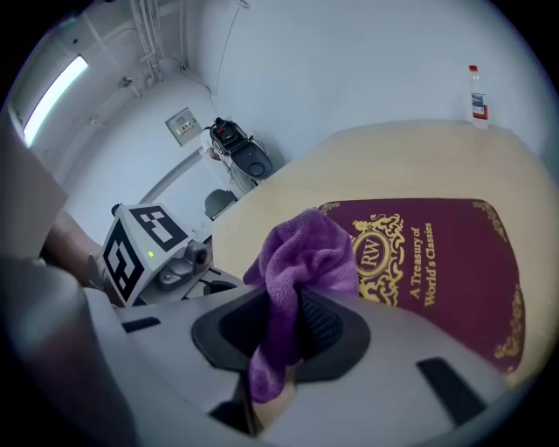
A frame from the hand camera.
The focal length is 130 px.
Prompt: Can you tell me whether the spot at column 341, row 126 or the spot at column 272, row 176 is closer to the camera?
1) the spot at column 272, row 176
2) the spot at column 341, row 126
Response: 1

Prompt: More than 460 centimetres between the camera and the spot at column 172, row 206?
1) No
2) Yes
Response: 1

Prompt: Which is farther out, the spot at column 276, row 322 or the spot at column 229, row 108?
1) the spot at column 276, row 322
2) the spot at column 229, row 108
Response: 2

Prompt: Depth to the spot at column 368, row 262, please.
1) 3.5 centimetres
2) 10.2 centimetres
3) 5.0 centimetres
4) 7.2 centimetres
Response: 2

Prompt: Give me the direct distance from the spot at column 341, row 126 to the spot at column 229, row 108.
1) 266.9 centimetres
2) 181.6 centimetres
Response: 2

